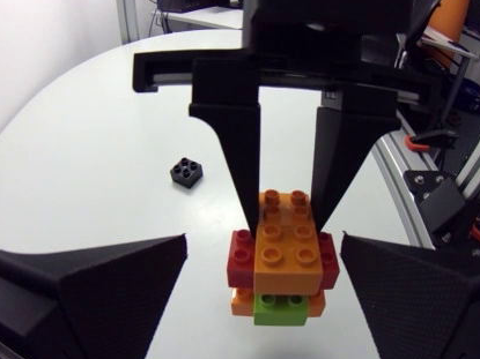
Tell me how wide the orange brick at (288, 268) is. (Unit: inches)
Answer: Around 1.2 in
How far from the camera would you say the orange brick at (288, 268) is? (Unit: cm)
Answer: Around 11.3 cm
